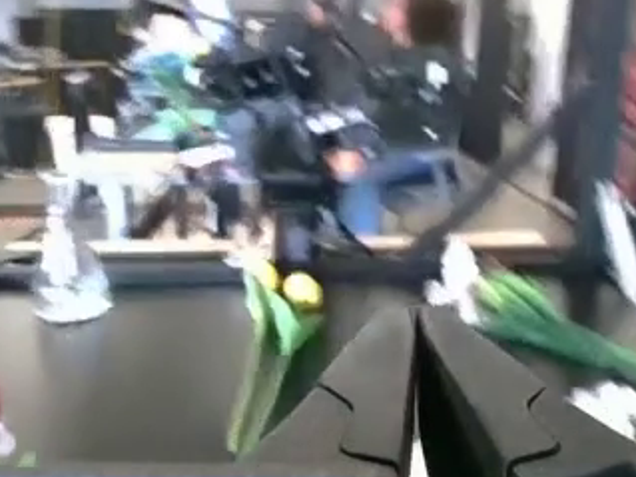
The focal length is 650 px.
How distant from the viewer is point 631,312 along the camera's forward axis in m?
0.643

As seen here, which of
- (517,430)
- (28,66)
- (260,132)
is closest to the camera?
(517,430)

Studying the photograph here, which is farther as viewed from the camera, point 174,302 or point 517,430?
point 174,302

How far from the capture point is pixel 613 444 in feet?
0.198

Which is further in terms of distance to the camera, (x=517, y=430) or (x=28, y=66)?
(x=28, y=66)

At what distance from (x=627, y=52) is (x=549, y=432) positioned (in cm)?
75.6

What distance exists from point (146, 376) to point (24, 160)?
519.1 cm

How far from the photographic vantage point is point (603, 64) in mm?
707

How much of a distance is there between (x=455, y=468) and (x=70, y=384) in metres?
0.509

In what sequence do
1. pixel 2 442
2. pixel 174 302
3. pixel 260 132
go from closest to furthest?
pixel 2 442
pixel 260 132
pixel 174 302

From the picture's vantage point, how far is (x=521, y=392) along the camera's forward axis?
0.236 ft

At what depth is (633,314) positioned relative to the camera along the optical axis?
2.089 feet

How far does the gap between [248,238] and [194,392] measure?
14.67 inches

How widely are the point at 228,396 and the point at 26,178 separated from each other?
17.481ft

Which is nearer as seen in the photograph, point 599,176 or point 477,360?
point 477,360

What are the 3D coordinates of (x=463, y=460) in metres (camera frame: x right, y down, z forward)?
(0.017, 0.025, 0.073)

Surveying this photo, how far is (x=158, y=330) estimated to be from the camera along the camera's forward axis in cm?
63.0

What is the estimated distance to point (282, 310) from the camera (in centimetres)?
63.0

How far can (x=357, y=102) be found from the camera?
2.011ft

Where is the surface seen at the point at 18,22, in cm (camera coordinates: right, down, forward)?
(-221.5, -160.6, 490.3)

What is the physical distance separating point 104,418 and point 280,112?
29.3 centimetres

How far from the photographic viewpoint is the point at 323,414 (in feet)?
0.223

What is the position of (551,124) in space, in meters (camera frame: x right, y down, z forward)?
(0.271, -0.132, 0.730)
